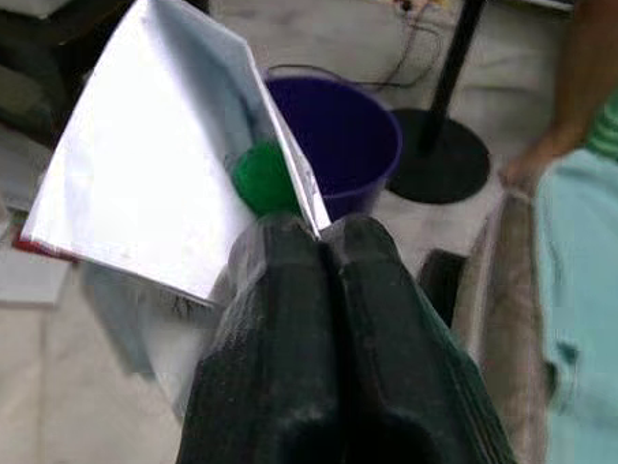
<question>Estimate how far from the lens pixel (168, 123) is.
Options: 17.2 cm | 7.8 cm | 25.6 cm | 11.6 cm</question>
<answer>11.6 cm</answer>
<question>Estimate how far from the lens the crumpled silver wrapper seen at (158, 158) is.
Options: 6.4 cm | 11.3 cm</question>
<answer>11.3 cm</answer>
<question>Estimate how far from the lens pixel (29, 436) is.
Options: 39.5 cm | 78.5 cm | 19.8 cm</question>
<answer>78.5 cm</answer>
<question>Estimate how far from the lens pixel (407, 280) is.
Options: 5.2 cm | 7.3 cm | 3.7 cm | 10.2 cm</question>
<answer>7.3 cm</answer>
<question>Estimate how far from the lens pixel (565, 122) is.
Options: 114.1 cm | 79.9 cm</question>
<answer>114.1 cm</answer>
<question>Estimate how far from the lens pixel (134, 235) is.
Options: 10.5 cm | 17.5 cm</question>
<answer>10.5 cm</answer>
